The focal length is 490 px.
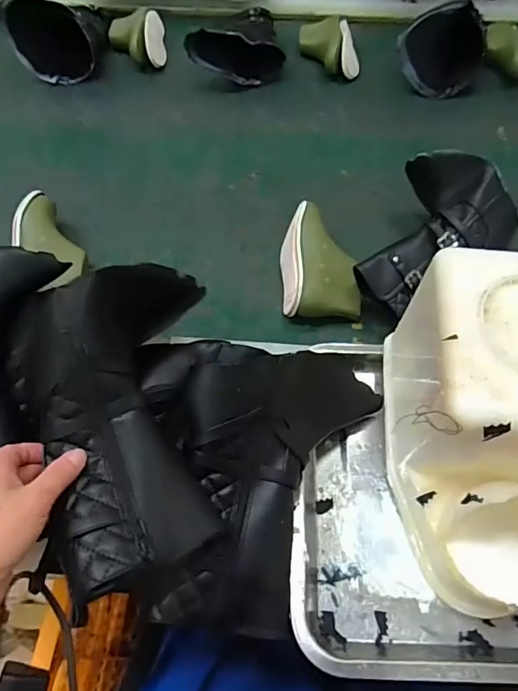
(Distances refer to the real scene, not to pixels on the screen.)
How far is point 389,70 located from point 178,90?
15.90 inches

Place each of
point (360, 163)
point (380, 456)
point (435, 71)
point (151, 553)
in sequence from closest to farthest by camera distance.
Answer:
point (151, 553)
point (380, 456)
point (360, 163)
point (435, 71)

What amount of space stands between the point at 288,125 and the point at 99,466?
2.315ft

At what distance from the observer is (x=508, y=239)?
60.3cm

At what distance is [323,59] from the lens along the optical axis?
915mm

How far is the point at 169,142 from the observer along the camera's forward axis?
815mm

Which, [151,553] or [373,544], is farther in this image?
[373,544]

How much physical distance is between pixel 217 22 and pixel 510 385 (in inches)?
41.39

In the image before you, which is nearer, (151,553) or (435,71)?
(151,553)

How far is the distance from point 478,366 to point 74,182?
66.4 centimetres

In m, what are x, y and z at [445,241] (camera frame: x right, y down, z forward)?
(0.225, -0.126, 0.590)

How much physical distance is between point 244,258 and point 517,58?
679 mm

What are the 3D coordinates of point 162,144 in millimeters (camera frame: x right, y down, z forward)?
(-161, -335, 813)

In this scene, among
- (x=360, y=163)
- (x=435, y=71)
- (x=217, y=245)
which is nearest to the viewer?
(x=217, y=245)

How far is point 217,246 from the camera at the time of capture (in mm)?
687

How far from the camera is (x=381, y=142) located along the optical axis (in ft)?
2.69

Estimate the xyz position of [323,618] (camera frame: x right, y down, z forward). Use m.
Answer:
(0.053, 0.221, 0.395)

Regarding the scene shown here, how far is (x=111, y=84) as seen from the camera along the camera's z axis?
934mm

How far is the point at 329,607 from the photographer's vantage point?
40.0 cm

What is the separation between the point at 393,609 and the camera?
0.40 metres

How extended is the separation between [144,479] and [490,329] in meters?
0.27

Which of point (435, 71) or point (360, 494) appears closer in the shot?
point (360, 494)

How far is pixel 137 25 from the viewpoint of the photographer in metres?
0.92
